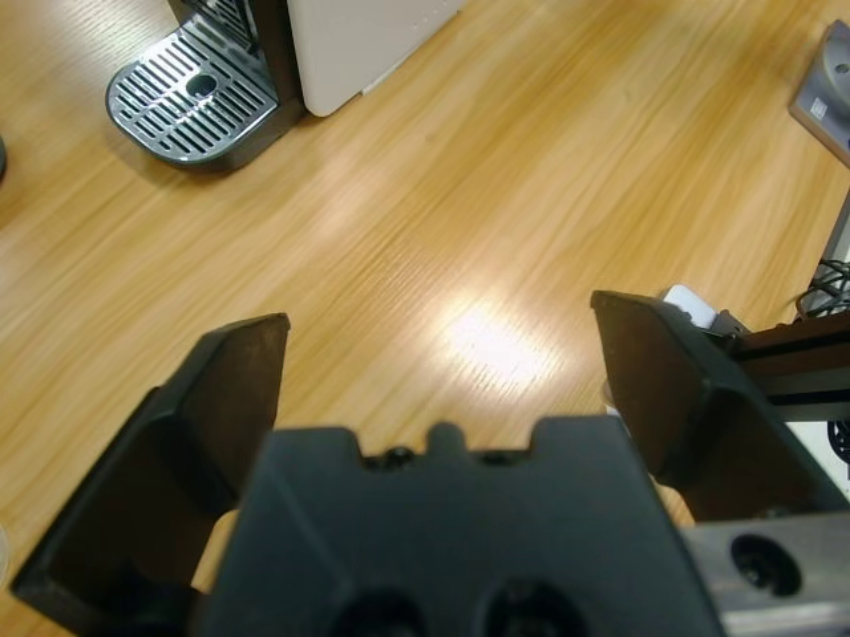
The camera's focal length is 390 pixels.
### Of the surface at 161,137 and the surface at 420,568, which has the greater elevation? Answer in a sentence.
The surface at 420,568 is higher.

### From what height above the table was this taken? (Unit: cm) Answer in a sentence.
The camera is at 25.2 cm.

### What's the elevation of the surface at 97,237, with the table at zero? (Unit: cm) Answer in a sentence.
It's 0.0 cm up.

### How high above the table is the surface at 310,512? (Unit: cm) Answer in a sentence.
It's 19.9 cm up.

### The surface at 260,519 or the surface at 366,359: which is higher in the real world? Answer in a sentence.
It's the surface at 260,519.

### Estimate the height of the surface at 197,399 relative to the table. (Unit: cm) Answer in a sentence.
It's 16.7 cm up.

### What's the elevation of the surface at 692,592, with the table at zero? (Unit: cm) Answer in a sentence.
It's 21.4 cm up.

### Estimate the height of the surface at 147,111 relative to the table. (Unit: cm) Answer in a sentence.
It's 2.4 cm up.

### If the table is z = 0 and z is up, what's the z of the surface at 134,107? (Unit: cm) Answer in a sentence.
Its height is 2.4 cm.

